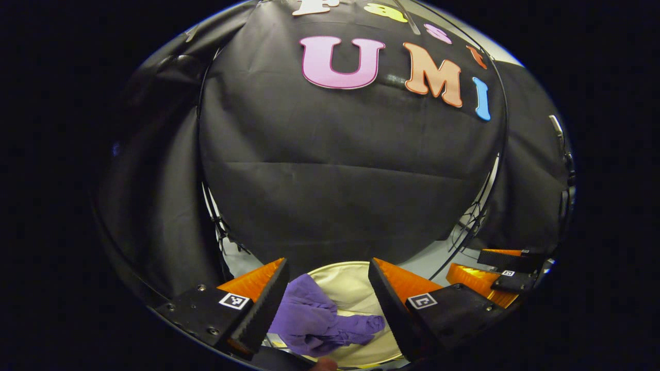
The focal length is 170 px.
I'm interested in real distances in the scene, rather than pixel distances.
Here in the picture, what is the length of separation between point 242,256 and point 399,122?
1102 millimetres

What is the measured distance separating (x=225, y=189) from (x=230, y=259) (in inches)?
25.18

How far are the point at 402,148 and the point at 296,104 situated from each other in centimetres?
37.4

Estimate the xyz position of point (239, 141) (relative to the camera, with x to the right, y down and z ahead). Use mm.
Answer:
(-264, -155, 414)

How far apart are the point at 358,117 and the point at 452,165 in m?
0.435

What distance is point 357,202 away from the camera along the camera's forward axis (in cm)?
55.5

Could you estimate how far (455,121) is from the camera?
0.467 meters

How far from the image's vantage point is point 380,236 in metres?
0.640

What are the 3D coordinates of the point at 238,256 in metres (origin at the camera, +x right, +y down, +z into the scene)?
(-0.555, 0.470, 0.816)

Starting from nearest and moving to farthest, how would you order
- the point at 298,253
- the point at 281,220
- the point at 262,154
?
1. the point at 262,154
2. the point at 281,220
3. the point at 298,253

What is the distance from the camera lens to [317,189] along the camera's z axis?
1.705 feet

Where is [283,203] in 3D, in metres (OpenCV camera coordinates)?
(-0.147, 0.054, 0.515)

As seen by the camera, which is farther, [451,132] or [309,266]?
[309,266]

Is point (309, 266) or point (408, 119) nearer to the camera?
point (408, 119)

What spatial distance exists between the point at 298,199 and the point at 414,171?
41.2 cm

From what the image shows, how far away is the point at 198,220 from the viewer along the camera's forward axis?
0.391 m

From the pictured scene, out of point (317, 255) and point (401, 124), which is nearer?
point (401, 124)

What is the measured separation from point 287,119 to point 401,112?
1.205 feet

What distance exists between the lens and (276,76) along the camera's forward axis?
372 mm

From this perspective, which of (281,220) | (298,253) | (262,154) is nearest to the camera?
(262,154)

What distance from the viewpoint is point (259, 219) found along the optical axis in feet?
1.730

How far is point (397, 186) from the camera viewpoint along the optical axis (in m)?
0.540

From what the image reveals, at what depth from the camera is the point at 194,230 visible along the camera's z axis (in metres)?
0.367
